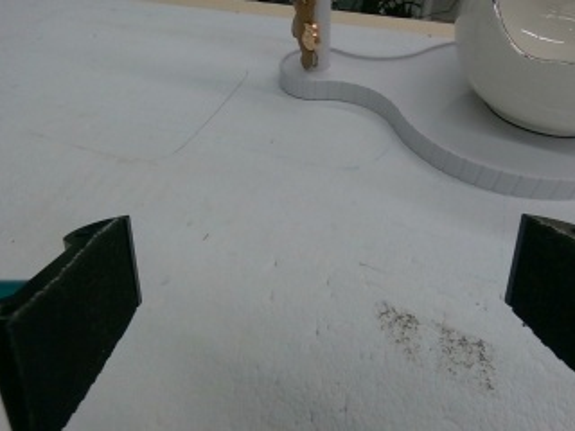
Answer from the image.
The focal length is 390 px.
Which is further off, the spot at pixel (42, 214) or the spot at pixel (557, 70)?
spot at pixel (42, 214)
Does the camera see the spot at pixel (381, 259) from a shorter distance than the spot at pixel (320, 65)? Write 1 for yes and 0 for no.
1
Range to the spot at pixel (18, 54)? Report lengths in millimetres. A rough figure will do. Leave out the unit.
374
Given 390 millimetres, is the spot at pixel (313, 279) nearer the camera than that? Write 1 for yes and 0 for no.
1
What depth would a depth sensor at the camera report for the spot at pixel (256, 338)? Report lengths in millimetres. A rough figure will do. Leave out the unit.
175
